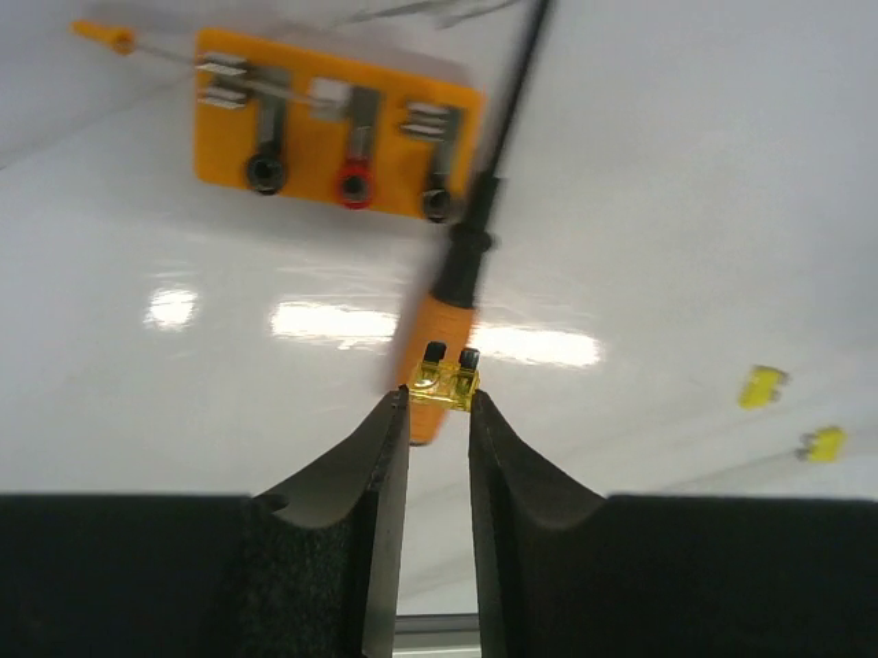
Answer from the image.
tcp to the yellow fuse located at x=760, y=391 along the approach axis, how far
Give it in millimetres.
52 millimetres
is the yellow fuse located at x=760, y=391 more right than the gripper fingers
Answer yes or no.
yes
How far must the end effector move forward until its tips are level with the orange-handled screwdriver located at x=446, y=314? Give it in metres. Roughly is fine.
0.03 metres
